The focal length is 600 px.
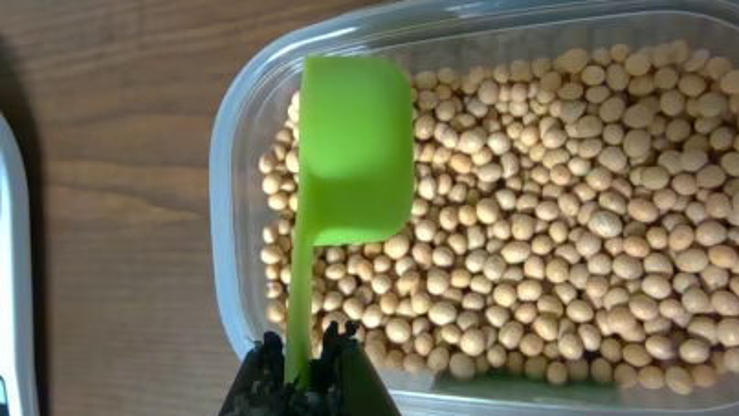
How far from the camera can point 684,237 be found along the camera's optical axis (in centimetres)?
16.7

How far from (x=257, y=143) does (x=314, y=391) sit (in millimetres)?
117

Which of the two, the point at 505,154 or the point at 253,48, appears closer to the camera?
the point at 505,154

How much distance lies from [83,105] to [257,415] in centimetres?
26.2

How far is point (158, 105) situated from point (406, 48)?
14.8cm

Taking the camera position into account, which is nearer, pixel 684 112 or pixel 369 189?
pixel 369 189

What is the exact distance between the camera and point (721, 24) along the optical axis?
149 millimetres

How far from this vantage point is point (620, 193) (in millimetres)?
176

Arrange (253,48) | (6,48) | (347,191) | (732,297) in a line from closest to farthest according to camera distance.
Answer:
1. (347,191)
2. (732,297)
3. (253,48)
4. (6,48)

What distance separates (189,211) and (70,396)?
12.3cm

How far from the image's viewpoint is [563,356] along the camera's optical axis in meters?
0.172

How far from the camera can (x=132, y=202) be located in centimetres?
27.8

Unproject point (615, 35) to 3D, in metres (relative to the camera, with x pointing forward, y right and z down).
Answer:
(0.166, 0.064, -0.046)

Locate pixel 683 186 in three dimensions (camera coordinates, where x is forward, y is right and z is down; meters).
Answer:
(0.169, 0.082, -0.006)

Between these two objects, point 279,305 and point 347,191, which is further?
point 279,305

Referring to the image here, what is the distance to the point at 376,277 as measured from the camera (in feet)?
0.613

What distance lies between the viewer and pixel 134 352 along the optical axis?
281 mm

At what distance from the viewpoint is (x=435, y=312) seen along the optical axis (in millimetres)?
181

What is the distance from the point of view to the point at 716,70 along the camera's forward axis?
0.164 meters

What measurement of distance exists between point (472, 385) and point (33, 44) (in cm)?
27.9

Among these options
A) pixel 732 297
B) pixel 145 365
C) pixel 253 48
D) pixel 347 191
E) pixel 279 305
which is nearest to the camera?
pixel 347 191

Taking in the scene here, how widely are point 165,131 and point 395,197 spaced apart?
0.616 ft

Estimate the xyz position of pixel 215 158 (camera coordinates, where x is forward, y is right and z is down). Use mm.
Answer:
(180, -48, -15)
